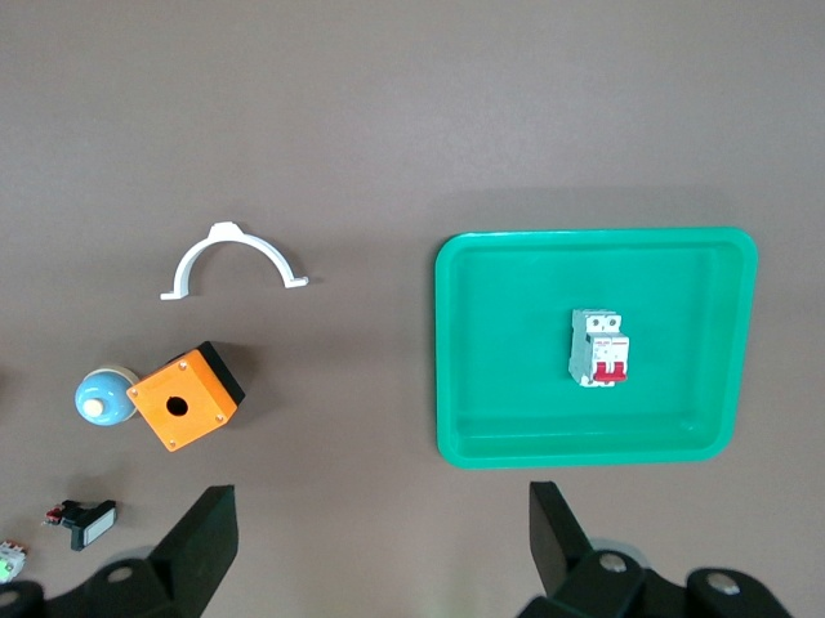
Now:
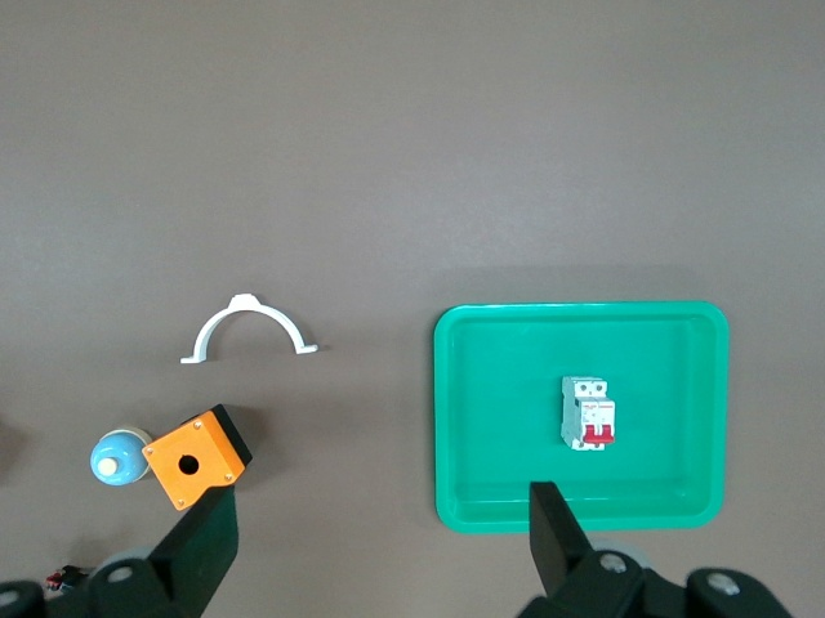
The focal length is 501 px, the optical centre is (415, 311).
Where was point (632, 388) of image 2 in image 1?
[646, 320]
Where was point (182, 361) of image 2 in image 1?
[162, 296]
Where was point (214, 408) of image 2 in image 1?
[201, 346]
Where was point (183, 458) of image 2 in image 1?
[171, 400]
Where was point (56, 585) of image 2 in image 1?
[56, 520]
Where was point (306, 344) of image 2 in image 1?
[295, 277]
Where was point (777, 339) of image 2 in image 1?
[808, 268]
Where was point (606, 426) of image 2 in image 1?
[618, 364]
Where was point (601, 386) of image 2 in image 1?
[615, 321]
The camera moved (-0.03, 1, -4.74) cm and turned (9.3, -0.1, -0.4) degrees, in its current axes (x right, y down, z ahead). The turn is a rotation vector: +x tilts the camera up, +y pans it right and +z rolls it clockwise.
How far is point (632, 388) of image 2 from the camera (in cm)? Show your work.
In image 1: (646, 320)
Lens distortion: small
With the camera's turn undone = (646, 320) rotated by (-9.3, 0.1, 0.4) degrees = (651, 404)
Disparity in x = 651 − 632 = 19 px
Pixels from centre = 651 − 415 = 236 px
Depth = (focal length × move right − pixels from centre × move ahead) ÷ disparity = (501 × (-0.03) − 236 × (-4.74)) ÷ 19 = (-15.03 − (-1118.64)) ÷ 19 = 1103.61 ÷ 19 = 58.1 cm
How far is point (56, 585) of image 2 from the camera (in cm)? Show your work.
In image 1: (56, 520)
Lens distortion: small
With the camera's turn undone = (56, 520) rotated by (-9.3, 0.1, 0.4) degrees = (24, 620)
Disparity in y = 620 − 585 = 35 px
Pixels from centre = 620 − 311 = 309 px
Depth = (focal length × move down − pixels from centre × move ahead) ÷ disparity = (501 × 1 − 309 × (-4.74)) ÷ 35 = (501 − (-1464.66)) ÷ 35 = 1965.66 ÷ 35 = 56.2 cm
